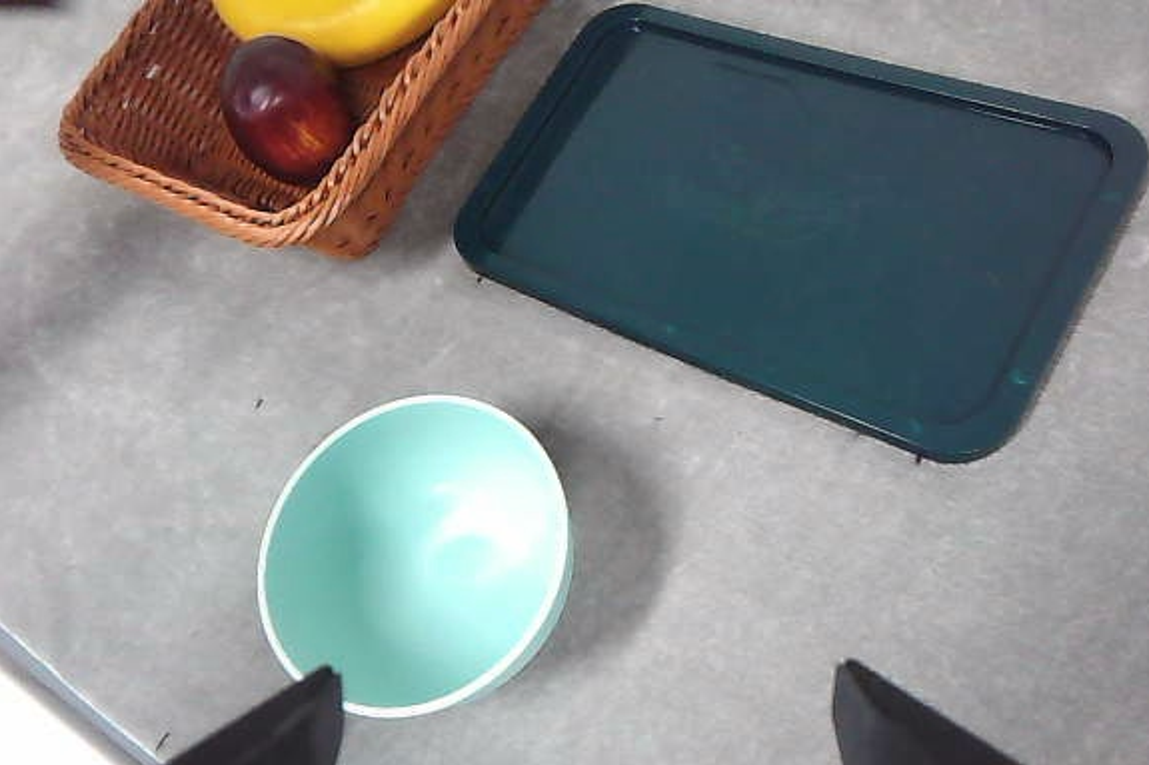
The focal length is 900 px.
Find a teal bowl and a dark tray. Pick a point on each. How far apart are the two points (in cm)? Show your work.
Teal bowl: pixel (416, 554), depth ≈ 38.2 cm
Dark tray: pixel (812, 222), depth ≈ 38.8 cm
Difference across the image ≈ 22.1 cm
Depth difference = 38.8 - 38.2 = 0.6 cm
Straight-line distance = √(difference across the image² + depth difference²) = √(22.1² + 0.6²) = 22.1 cm
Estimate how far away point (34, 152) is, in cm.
56.3
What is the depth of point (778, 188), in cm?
40.0
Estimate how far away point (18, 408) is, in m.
0.48
